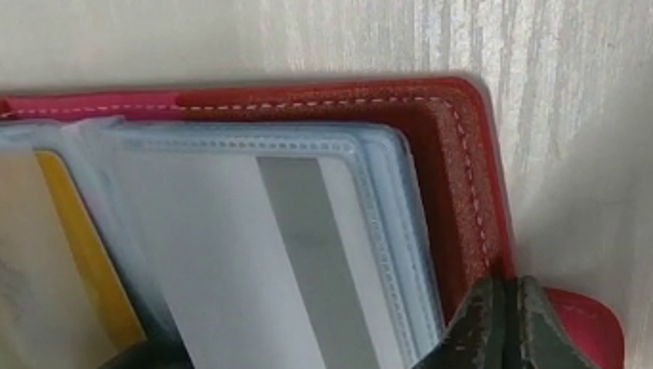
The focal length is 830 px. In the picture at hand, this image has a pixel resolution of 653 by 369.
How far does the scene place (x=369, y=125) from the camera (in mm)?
139

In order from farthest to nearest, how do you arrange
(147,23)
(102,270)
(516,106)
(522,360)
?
(102,270) > (147,23) > (516,106) > (522,360)

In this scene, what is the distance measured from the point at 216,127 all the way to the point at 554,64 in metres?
0.06

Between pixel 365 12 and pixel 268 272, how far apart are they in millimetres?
53

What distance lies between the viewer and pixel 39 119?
180 mm

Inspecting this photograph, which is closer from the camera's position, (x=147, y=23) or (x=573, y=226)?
(x=573, y=226)

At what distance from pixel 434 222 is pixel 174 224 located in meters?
0.05

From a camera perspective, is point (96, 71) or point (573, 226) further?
point (96, 71)

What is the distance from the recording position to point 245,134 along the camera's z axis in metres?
0.15

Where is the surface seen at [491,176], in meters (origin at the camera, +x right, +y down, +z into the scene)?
(0.028, -0.001, 0.137)

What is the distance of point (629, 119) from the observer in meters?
0.12

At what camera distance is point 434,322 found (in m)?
0.15

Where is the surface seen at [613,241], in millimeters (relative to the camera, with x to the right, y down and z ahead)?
(49, 10, 135)

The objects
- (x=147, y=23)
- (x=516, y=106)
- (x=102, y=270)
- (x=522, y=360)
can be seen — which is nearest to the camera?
(x=522, y=360)

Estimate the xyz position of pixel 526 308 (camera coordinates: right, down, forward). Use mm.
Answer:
(29, 18, 119)

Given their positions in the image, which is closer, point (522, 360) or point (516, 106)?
point (522, 360)

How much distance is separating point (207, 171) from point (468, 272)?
5.0 cm

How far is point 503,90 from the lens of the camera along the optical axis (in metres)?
0.13

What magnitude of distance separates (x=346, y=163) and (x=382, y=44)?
0.81 inches

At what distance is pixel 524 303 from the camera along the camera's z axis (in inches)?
4.81

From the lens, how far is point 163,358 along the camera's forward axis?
0.630 ft

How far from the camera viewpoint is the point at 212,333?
0.18m

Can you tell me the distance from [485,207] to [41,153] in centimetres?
9.0
